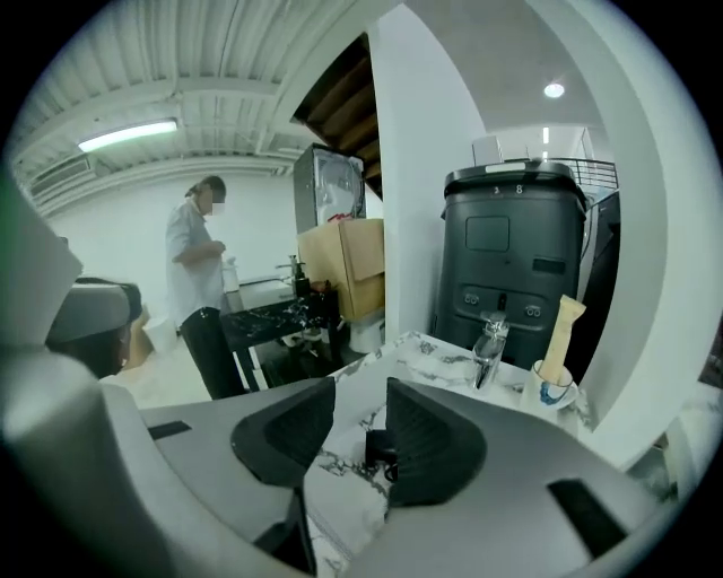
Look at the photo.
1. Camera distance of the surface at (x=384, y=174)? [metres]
0.68 metres
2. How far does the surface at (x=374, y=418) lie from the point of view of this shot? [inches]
15 inches
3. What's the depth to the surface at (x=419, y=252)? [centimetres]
82 centimetres
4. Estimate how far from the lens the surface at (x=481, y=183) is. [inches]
18 inches
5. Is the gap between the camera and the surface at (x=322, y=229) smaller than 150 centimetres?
yes
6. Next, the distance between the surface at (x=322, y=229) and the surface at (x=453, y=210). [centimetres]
58 centimetres
